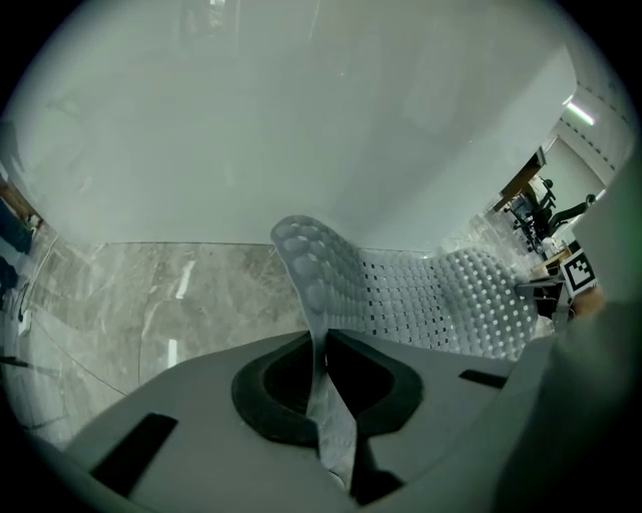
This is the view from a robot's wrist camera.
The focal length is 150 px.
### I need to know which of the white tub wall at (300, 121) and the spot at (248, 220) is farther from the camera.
The spot at (248, 220).

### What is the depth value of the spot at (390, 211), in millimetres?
Approximately 255mm.

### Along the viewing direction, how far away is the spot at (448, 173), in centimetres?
Approximately 18cm.

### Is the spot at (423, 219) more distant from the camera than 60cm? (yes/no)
No.

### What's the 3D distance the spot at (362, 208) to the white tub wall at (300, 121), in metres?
Approximately 0.16m.

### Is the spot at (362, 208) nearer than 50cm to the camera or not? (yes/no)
Yes.

